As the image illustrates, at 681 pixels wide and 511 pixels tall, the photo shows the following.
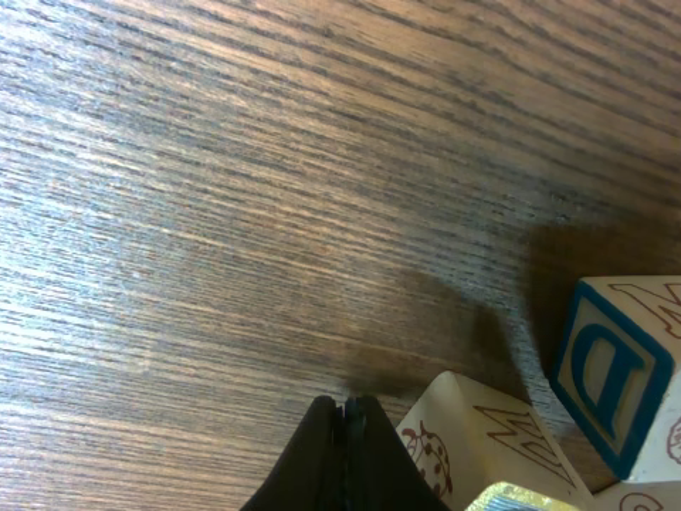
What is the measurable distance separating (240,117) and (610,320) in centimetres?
7.8

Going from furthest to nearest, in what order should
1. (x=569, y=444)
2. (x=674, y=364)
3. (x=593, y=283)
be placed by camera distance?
(x=569, y=444) > (x=593, y=283) > (x=674, y=364)

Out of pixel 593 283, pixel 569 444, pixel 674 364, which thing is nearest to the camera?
pixel 674 364

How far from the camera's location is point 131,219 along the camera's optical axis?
0.280ft

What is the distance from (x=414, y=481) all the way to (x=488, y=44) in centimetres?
7.0

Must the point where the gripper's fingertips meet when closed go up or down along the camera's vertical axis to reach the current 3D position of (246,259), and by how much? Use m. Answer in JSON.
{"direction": "up", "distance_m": 0.033}

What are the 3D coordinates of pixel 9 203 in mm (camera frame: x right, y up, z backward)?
(-59, 9, -82)

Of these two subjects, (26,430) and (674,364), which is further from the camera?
(26,430)

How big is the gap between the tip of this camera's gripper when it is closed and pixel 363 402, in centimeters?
1.0

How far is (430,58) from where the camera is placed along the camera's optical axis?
0.257ft

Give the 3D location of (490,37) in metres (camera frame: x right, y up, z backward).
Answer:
(0.025, 0.037, -0.078)

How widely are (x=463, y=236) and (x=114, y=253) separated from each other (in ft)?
0.222

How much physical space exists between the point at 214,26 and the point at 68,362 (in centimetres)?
7.3

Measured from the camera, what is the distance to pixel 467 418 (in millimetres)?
92

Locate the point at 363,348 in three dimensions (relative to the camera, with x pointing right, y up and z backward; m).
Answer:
(0.005, -0.020, -0.101)

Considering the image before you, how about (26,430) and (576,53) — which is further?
(26,430)

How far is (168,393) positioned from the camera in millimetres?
102

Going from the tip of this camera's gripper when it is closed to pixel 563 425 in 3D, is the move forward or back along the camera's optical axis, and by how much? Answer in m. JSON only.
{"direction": "forward", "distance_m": 0.022}

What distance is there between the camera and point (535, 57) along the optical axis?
8.0 centimetres

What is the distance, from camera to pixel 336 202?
0.087 m

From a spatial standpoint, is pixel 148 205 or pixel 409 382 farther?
pixel 409 382

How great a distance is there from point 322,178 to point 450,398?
5.5cm

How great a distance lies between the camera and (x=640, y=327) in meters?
0.080

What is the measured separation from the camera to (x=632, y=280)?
0.315 feet

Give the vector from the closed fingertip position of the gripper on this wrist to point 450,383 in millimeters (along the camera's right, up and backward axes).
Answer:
(24, 5, -8)

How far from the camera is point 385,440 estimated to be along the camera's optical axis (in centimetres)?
7.2

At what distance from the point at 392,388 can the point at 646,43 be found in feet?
0.278
